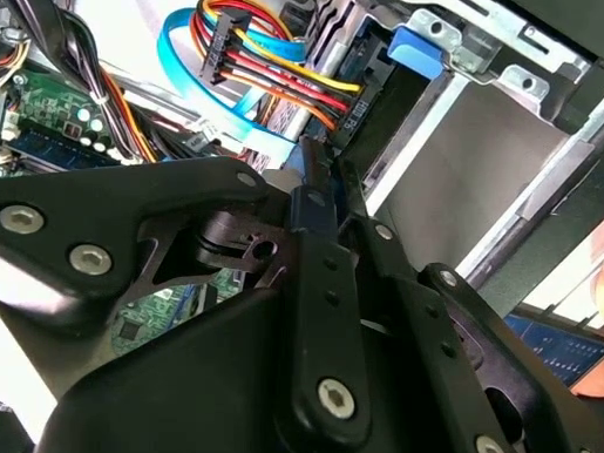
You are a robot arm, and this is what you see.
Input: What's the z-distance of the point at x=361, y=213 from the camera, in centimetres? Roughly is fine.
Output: 13 cm
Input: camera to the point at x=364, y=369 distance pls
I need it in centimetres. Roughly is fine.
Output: 7 cm
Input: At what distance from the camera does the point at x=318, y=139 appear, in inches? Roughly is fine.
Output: 7 in
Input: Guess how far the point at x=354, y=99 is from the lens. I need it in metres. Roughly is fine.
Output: 0.15 m
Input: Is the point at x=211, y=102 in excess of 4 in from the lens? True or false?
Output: true
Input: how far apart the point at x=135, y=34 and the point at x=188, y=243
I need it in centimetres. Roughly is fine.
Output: 23 cm
